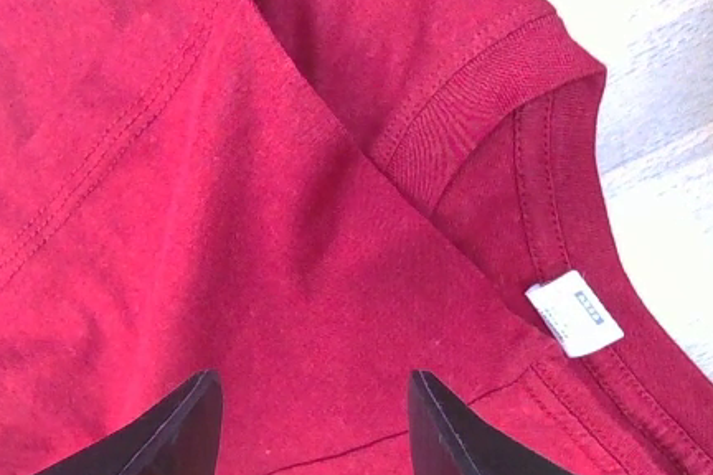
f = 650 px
Operator: If the camera rolled a half turn around its lens axis, which side of the image would the red cloth at pixel [129, 149] be on, left or right?
[A] right [B] left
Robot: [A] right
Operator: If the camera rolled a full turn around its lens axis, which side of the image would the red cloth at pixel [129, 149] be on, right or left?
[A] right [B] left
Robot: [B] left
